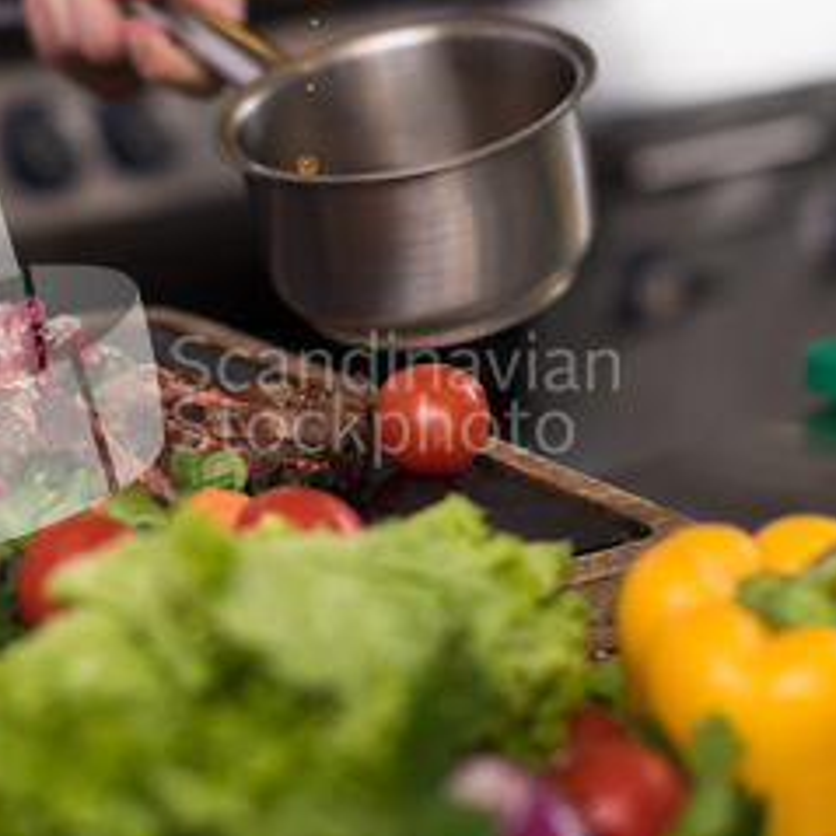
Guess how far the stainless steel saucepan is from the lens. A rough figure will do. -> 81 centimeters from the camera.
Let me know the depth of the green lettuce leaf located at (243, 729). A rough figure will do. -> Depth: 56 centimeters.
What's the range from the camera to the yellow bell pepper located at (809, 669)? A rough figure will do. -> Estimated at 63 centimeters.
